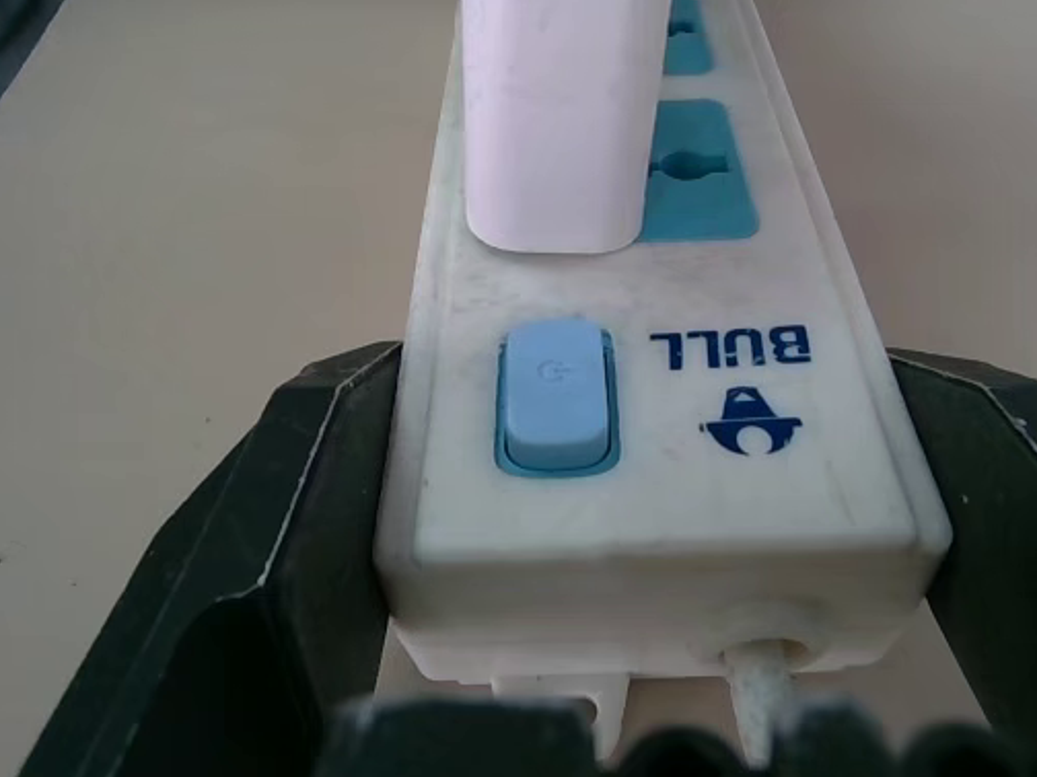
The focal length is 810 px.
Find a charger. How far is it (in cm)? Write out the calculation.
Location: (550, 31)
Edges: (459, 28), (667, 28)
Span in the image = 667 - 459 = 208 px
True span ≈ 2.2 cm
Distance = focal length · true span / span in the image = 810 · 2.2 / 208 = 8.6 cm
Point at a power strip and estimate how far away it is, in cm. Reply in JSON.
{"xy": [638, 422], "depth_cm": 8.4}
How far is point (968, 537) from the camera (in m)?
0.077
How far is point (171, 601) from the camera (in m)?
0.058
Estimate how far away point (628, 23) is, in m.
0.083
